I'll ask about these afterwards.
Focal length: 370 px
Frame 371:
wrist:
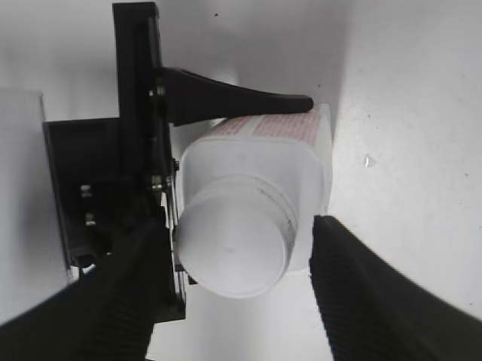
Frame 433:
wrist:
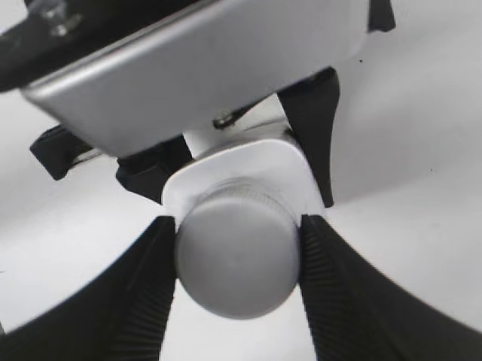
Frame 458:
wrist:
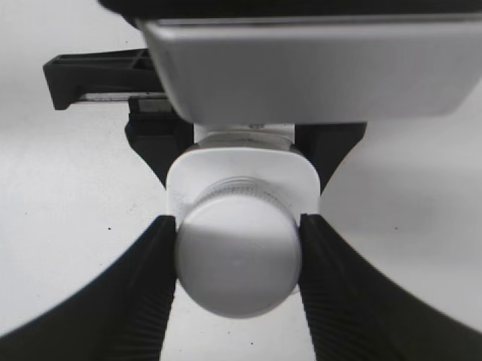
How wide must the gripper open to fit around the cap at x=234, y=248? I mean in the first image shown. 0.034 m
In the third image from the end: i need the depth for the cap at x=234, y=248 0.109 m
